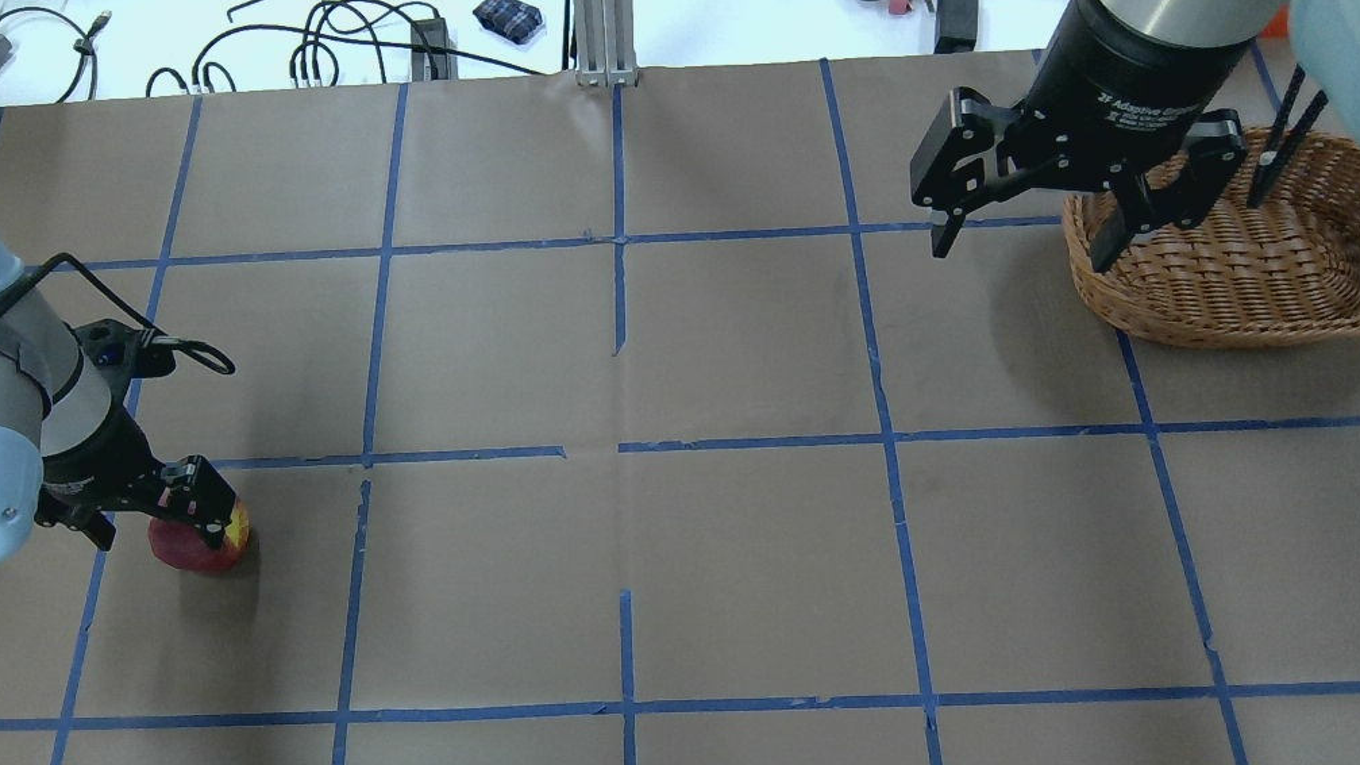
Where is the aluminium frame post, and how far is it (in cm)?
(605, 31), 99.9 cm
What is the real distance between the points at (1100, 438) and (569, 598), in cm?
50.5
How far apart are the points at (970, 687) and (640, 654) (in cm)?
27.2
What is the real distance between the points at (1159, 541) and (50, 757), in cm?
96.9
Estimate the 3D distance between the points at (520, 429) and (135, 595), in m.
0.379
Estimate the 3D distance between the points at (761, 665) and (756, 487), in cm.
16.4
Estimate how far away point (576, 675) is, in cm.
79.8
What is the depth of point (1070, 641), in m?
0.792
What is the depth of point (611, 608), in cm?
82.3
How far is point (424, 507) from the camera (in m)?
0.869
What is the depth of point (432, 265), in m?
0.984
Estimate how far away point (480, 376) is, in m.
0.926
